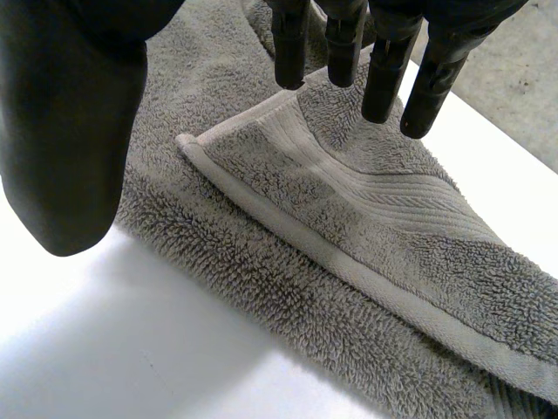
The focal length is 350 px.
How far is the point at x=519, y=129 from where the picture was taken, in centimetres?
60.4 cm

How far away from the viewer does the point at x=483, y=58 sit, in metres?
0.604 m

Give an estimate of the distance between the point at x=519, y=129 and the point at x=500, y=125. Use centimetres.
3.1 cm

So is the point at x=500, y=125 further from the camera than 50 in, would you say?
Nope

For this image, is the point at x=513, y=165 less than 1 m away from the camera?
Yep

